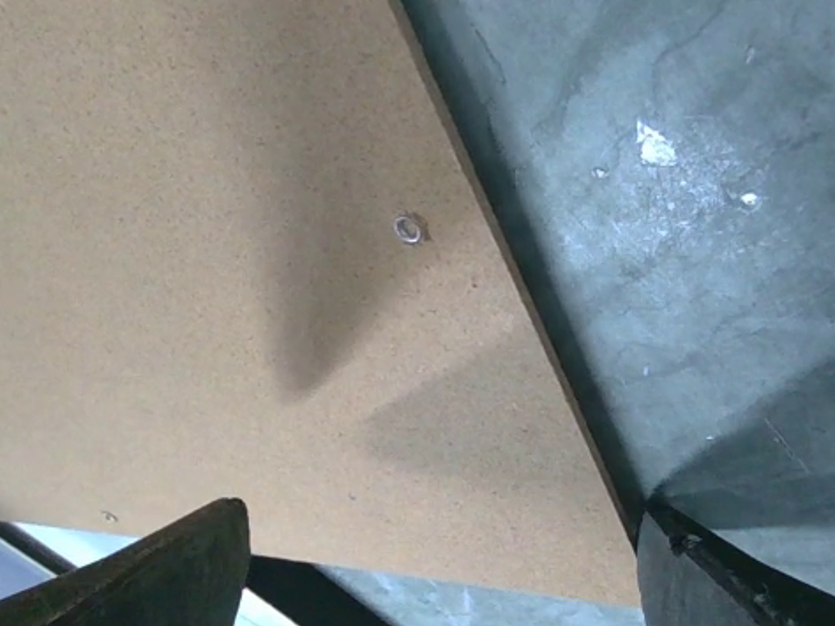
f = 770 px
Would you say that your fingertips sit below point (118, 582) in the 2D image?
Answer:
no
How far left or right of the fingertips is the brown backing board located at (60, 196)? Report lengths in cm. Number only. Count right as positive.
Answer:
-7.1
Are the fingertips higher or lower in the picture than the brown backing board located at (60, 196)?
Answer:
lower
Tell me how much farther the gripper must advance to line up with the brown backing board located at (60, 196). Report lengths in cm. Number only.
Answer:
4.0
